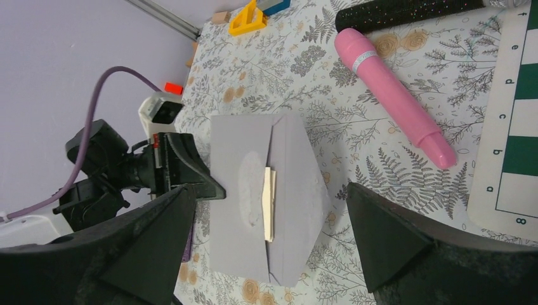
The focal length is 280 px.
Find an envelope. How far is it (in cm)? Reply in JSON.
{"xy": [258, 141], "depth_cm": 35.8}
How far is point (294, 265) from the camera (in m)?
0.343
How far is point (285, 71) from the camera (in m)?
0.521
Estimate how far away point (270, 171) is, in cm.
34.6
